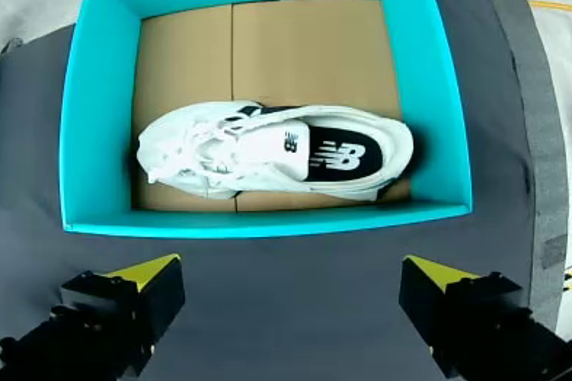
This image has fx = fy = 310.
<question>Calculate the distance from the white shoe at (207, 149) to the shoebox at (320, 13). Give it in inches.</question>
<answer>9 inches.</answer>
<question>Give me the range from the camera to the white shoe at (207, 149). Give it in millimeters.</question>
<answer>282 millimeters.</answer>
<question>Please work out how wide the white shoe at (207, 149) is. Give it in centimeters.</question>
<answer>7 centimeters.</answer>
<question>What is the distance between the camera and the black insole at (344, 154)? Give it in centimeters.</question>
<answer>31 centimeters.</answer>
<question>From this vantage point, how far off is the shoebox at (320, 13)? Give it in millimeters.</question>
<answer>383 millimeters.</answer>
